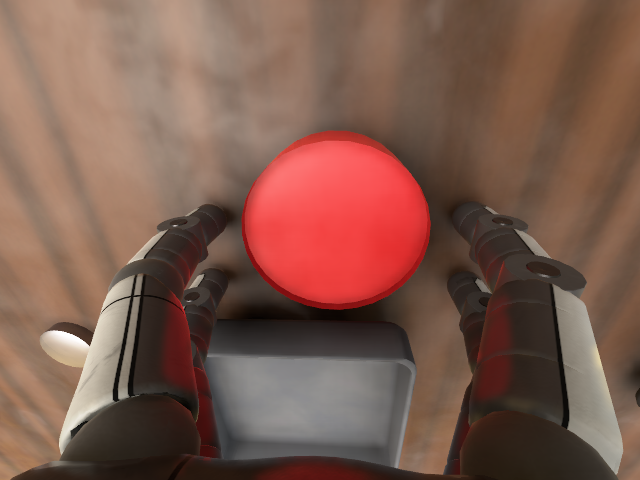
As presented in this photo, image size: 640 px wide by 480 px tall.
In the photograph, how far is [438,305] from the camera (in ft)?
0.513

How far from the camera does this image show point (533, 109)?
0.107m

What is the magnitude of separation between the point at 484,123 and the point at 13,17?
0.187m

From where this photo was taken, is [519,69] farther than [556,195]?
No

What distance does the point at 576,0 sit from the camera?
0.300 ft

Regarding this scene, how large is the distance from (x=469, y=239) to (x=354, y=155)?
58 mm

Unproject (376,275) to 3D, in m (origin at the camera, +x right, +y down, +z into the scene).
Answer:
(0.025, 0.016, 0.120)

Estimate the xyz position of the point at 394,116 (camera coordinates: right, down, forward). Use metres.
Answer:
(0.030, -0.050, 0.112)

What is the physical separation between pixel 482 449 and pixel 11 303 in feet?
0.866

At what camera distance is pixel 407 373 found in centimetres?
13.3

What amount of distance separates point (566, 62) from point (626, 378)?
7.88 inches

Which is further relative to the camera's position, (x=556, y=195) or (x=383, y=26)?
(x=556, y=195)

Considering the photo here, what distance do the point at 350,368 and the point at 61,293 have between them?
18.5cm

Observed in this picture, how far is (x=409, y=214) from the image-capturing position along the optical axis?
4.17 inches

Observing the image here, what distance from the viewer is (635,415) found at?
0.191m

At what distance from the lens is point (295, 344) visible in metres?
0.133

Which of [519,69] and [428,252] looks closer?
[519,69]

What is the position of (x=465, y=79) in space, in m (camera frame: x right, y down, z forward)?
(0.055, -0.061, 0.104)

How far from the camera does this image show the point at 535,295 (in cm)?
6.2

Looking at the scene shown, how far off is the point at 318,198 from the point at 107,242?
12.6 centimetres

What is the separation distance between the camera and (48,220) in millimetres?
146

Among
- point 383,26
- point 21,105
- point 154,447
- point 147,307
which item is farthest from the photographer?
point 21,105

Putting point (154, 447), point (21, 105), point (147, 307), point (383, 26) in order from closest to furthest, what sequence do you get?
point (154, 447)
point (147, 307)
point (383, 26)
point (21, 105)
